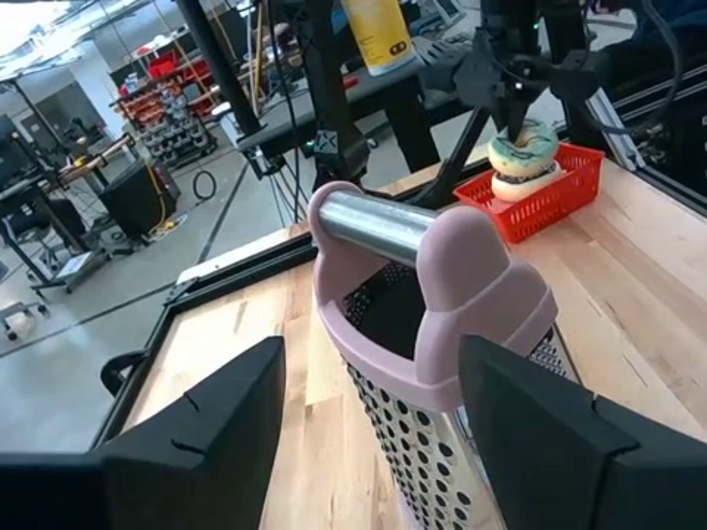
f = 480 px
Find the distance between the spot at pixel 27,383 and the camera.
Answer: 2976 millimetres
Which is nearer in depth, the spot at pixel 659,404 or the spot at pixel 24,345?
Answer: the spot at pixel 659,404
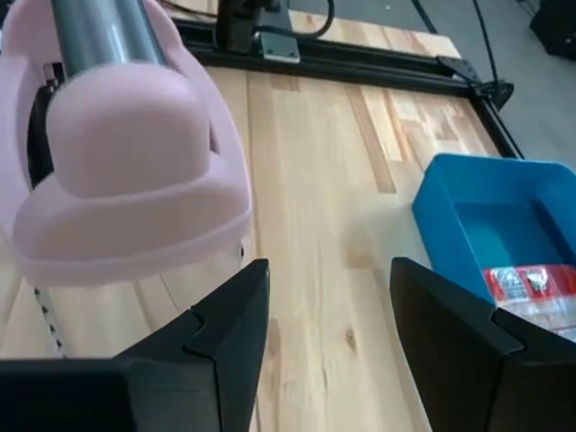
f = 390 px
Find the distance between the spot at pixel 525,58 and the camera.
Answer: 2756 millimetres
Which is nearer in depth, the spot at pixel 275,90 or the spot at pixel 282,414?
Answer: the spot at pixel 282,414
